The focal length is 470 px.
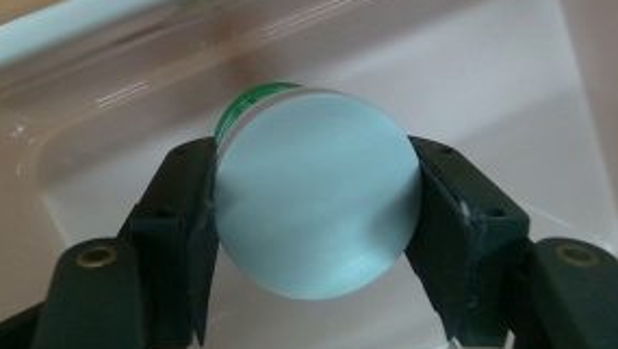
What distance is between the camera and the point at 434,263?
0.292 feet

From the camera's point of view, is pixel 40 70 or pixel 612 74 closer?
pixel 40 70

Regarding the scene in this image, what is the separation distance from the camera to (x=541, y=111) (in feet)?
0.63

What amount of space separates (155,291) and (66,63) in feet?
0.36

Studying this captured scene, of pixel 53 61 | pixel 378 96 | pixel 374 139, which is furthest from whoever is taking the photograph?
pixel 378 96

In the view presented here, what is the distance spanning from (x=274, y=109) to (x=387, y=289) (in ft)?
0.42

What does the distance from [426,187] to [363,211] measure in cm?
1.3

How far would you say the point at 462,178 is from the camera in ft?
0.29

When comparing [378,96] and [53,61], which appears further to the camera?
[378,96]

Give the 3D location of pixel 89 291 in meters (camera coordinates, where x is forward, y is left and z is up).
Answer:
(0.060, 0.029, -0.015)

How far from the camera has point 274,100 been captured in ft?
0.29

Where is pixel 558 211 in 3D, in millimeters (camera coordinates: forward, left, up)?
(204, -102, -15)

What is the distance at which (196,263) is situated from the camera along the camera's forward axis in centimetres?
7.8

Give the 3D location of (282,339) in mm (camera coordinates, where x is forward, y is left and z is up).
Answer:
(191, 11, -65)

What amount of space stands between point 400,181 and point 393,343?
131mm

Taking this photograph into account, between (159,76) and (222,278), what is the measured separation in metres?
0.08

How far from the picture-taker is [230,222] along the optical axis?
8.9 cm

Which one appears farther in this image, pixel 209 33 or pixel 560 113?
pixel 560 113

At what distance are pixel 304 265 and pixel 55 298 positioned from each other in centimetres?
4.5

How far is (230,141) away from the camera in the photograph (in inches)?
3.45

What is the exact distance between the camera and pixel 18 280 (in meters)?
0.16

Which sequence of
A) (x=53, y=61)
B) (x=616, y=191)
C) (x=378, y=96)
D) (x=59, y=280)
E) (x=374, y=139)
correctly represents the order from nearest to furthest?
(x=59, y=280)
(x=374, y=139)
(x=53, y=61)
(x=378, y=96)
(x=616, y=191)

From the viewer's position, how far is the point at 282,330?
19.0 centimetres
